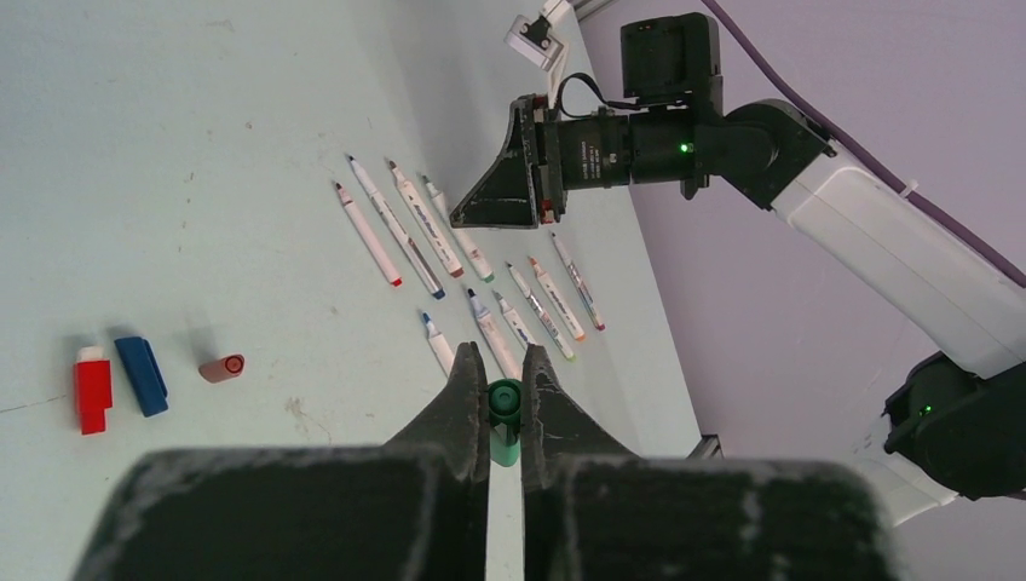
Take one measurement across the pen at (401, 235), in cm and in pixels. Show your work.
True size ≈ 13.2 cm
Edge pixels: (350, 156), (441, 297)
Size in pixels = √((441 - 350)² + (297 - 156)²) = 168 px
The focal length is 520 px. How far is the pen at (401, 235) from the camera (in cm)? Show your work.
Distance from the camera = focal length × true size / size in pixels = 520 × 13.2 / 168 = 40.9 cm
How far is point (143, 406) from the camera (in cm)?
25.9
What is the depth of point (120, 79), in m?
0.291
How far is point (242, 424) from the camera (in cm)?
29.9
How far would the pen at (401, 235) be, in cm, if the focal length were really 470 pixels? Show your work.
Distance from the camera = focal length × true size / size in pixels = 470 × 13.2 / 168 = 36.9 cm
